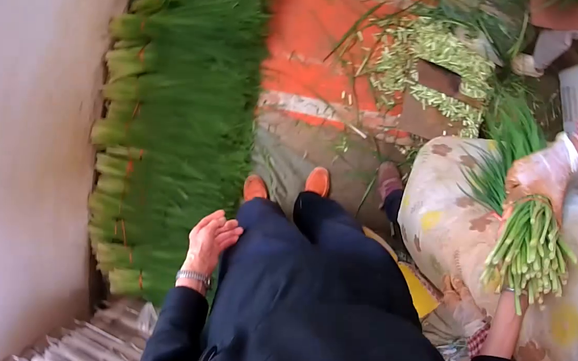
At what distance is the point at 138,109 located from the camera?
1104 mm

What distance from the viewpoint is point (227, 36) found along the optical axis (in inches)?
40.70

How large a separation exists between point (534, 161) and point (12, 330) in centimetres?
123.6

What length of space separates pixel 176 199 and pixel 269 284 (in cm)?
83.6

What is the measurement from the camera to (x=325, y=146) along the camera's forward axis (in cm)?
125.5

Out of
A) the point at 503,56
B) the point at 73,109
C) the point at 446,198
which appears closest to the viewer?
the point at 446,198

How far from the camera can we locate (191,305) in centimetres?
42.4

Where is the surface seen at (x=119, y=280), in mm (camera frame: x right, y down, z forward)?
(-650, 386, 1061)

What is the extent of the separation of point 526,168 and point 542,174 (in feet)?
0.122

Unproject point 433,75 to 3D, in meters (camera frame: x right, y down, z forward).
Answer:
(0.536, -0.386, 1.034)

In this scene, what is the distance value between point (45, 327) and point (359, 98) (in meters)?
1.399

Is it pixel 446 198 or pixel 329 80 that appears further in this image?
pixel 329 80

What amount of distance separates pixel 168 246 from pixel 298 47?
93.1cm

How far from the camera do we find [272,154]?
4.085 feet

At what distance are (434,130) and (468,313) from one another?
0.781m

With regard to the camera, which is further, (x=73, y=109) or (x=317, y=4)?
(x=317, y=4)

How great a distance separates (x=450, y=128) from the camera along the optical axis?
1.087 metres

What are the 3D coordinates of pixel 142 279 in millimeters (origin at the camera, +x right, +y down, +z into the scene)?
(-575, 391, 1121)

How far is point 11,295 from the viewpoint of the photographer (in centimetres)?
58.6

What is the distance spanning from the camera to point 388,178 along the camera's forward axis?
1.225m

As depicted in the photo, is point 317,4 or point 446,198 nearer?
point 446,198

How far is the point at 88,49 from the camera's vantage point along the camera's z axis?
928 mm

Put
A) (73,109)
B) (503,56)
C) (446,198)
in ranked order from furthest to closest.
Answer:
(503,56), (73,109), (446,198)
